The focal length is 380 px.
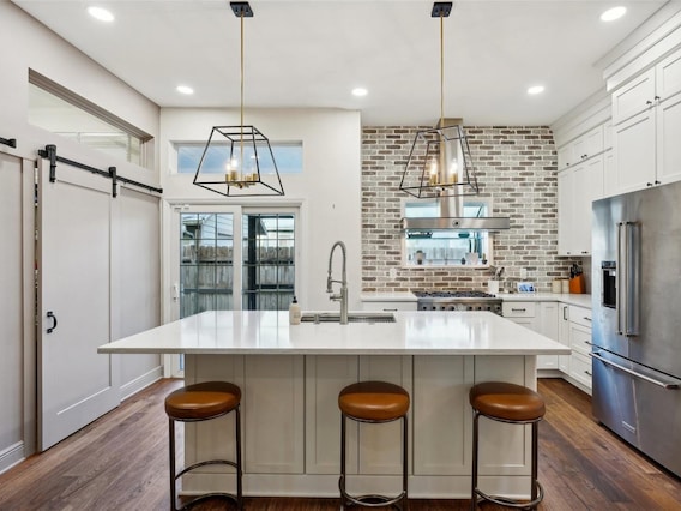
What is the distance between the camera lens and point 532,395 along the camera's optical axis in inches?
75.8

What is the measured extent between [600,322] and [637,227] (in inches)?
32.8

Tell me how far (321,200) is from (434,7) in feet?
7.48

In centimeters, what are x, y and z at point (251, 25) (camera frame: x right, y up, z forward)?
(-66, 170, 282)

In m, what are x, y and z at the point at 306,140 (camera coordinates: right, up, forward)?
(-0.39, 1.32, 4.36)

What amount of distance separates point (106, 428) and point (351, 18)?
3.76 meters

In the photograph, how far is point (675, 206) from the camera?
2263mm

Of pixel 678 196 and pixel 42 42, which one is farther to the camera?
pixel 42 42

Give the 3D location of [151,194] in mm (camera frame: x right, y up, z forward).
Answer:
(-2078, 669, 4256)

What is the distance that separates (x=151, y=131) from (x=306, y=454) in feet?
12.4

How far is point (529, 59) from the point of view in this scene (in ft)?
10.5

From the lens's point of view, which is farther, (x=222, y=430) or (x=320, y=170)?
(x=320, y=170)

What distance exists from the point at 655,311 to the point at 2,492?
4.24 metres

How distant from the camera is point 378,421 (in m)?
1.84

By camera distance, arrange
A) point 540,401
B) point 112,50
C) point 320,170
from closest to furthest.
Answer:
point 540,401
point 112,50
point 320,170

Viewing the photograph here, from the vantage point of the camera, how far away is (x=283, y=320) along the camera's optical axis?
8.69ft

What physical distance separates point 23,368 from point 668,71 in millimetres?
4955

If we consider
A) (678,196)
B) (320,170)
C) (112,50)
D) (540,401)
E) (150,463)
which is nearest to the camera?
(540,401)

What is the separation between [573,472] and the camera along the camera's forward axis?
94.8 inches

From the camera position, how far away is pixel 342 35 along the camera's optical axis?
2.90 metres

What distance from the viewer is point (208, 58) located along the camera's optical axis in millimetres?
3295

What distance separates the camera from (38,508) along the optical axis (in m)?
2.21

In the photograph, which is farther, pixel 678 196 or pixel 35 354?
pixel 35 354
